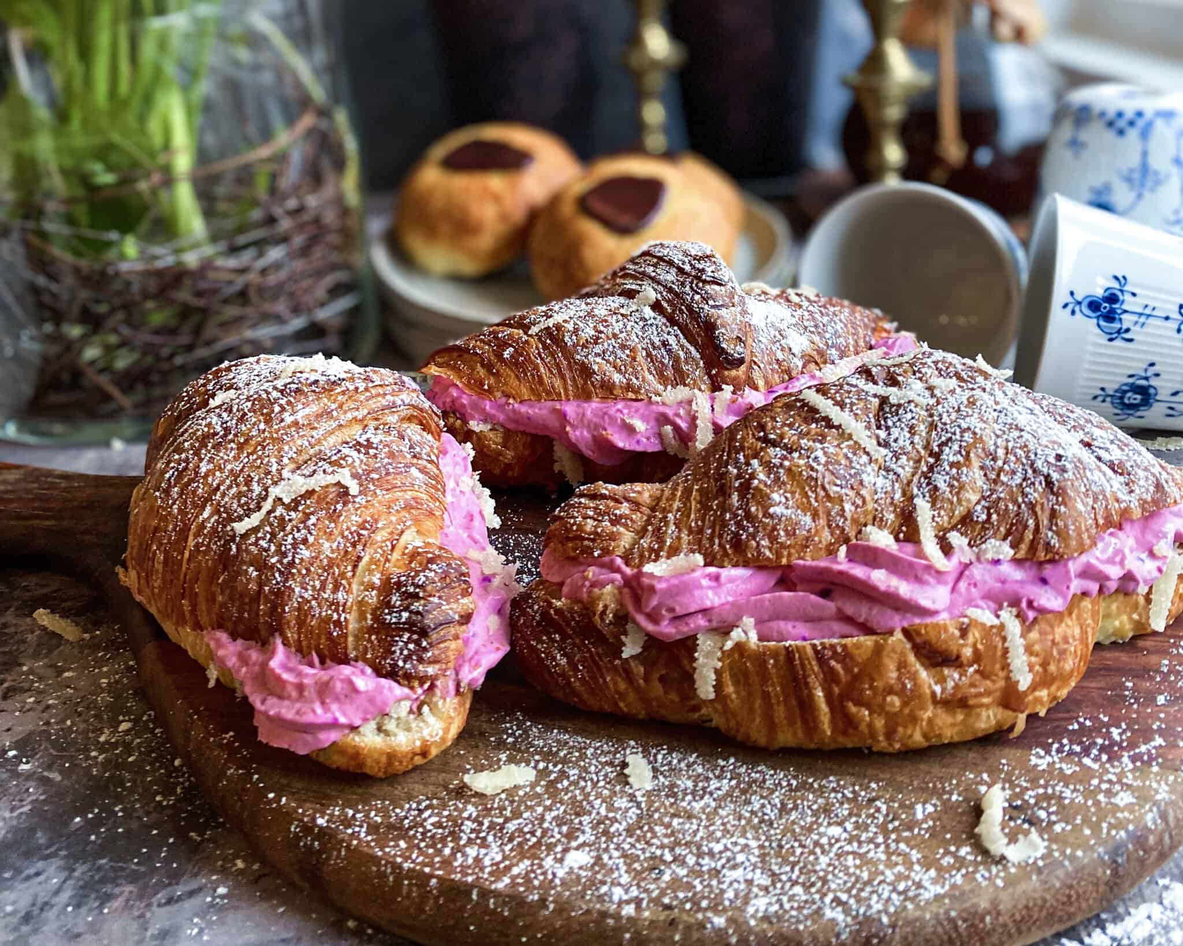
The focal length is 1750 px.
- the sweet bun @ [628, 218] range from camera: 0.62 meters.
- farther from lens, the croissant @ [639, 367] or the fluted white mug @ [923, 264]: The fluted white mug.
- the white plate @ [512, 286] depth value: 0.66 meters.
